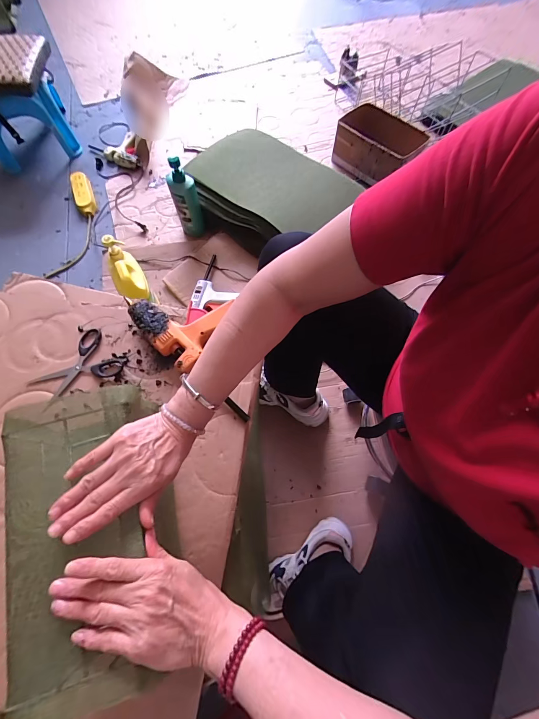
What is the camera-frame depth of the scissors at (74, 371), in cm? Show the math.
Edge pixels: (30, 387), (94, 328)
True size parallel to the image plane ≈ 14.5 cm
Size in pixels = √((94 − 30)² + (387 − 328)²) = 87 px
Focal length ≈ 310 px
Depth = focal length × true size ÷ size in pixels = 310 × 14.5 ÷ 87 = 51.7 cm
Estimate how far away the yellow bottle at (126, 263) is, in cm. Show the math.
Edge pixels: (110, 234), (138, 299)
True size parallel to the image plane ≈ 17.5 cm
Size in pixels = √((138 − 110)² + (299 − 234)²) = 71 px
Depth = focal length × true size ÷ size in pixels = 310 × 17.5 ÷ 71 = 76.4 cm
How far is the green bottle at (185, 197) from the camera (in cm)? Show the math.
Edge pixels: (172, 156), (199, 237)
True size parallel to the image plane ≈ 26.1 cm
Size in pixels = √((199 − 172)² + (237 − 156)²) = 85 px
Depth = focal length × true size ÷ size in pixels = 310 × 26.1 ÷ 85 = 95.2 cm
